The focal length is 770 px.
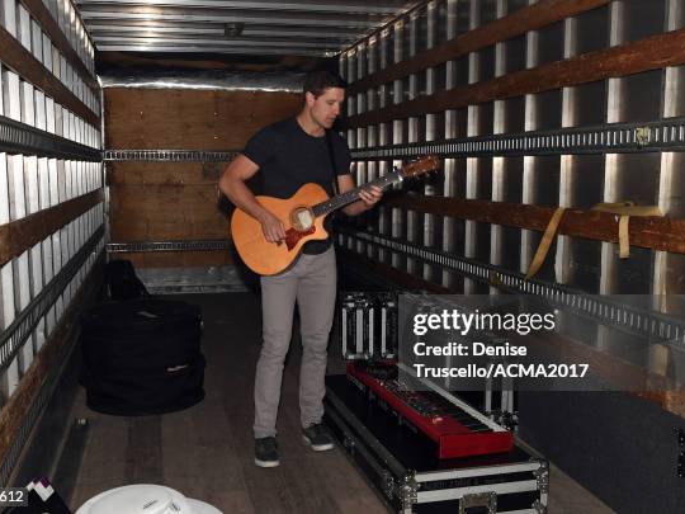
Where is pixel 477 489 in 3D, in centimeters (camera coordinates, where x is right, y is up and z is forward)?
(61, -105, 352)

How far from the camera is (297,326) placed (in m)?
7.87

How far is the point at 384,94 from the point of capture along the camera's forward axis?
714cm

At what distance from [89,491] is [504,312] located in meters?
2.54

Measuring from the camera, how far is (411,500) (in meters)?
3.45

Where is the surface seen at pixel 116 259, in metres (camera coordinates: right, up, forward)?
(-2.74, -0.03, 9.32)

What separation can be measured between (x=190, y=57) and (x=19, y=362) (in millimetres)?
6202

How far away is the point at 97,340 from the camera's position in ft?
16.8

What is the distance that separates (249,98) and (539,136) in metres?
6.17

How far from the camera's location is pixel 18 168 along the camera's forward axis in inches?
143

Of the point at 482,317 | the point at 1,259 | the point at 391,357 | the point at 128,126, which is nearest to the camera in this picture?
the point at 1,259

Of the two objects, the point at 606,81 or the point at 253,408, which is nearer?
the point at 606,81

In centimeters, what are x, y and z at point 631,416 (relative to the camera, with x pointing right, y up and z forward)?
(134, -74, 361)

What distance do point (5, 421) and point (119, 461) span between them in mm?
1294

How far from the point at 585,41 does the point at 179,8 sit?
408 cm

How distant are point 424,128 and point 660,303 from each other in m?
3.06

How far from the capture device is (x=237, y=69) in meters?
9.47

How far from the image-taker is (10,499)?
297 centimetres

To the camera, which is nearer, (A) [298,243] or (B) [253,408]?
(A) [298,243]

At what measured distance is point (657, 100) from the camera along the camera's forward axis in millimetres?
3304

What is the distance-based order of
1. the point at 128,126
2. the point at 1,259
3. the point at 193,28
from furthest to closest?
the point at 128,126
the point at 193,28
the point at 1,259

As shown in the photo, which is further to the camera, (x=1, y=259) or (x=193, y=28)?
(x=193, y=28)

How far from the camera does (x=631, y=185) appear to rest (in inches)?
139
